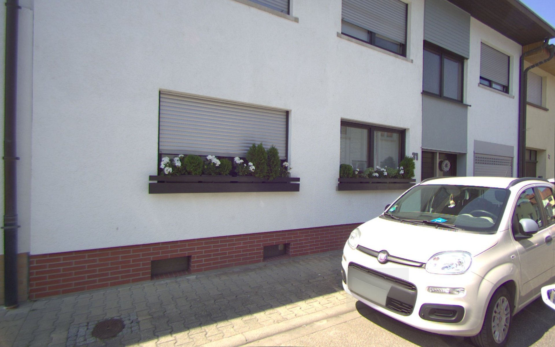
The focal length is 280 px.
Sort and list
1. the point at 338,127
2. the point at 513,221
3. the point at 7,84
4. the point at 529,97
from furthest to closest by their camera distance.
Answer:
the point at 529,97
the point at 338,127
the point at 7,84
the point at 513,221

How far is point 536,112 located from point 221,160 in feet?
41.6

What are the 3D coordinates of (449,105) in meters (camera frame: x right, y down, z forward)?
(4.55, -1.80, 7.63)

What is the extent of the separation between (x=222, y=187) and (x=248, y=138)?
99 centimetres

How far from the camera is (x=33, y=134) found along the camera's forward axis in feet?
10.5

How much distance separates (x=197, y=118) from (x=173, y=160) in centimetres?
74

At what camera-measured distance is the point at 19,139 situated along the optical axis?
125 inches

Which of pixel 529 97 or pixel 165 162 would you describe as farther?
pixel 529 97

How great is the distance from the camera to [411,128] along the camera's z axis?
6800 mm

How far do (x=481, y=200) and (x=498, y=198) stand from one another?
64.1 inches

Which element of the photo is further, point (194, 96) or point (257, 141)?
point (257, 141)

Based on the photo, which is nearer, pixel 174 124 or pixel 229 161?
pixel 174 124

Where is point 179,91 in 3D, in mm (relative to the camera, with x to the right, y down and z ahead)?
(-1455, -1176, 4134)

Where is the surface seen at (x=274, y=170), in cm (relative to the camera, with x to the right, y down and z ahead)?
(-9, -8, 470)

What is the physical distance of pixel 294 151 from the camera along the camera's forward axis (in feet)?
16.7

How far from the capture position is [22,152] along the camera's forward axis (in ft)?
10.5

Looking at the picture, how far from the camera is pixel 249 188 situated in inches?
182

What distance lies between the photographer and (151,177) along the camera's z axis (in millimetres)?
3789

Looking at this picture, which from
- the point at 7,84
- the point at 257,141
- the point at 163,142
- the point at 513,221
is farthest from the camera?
the point at 257,141

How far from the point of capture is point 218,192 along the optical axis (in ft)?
14.3

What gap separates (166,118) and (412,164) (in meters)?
5.61

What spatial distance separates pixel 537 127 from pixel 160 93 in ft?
44.5

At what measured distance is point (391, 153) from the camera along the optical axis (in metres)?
7.28
